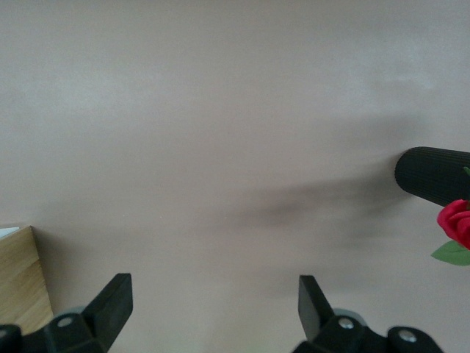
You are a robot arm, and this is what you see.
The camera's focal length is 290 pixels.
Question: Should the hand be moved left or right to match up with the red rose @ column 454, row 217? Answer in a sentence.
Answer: Relative to my fingers, the red rose @ column 454, row 217 is on my right.

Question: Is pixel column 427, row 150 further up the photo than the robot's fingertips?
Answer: Yes.

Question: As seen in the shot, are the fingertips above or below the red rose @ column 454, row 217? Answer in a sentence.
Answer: The fingertips appear below the red rose @ column 454, row 217 in the shot.

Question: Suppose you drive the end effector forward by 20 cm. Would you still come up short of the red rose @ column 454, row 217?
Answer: No

